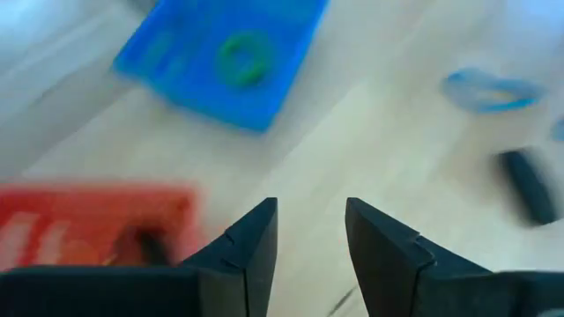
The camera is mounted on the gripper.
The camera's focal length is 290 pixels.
Please say distance from gripper finger tip until the red basket at (65,220). (in millimetres) Format: JSON
Answer: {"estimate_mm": 177}
If I'm the end effector, what's the offset to the blue basket at (214,51) from my fingertips, in millimetres? Format: JSON Use signs: + is right and down and forward.
Answer: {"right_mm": -74, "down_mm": -61, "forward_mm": 180}
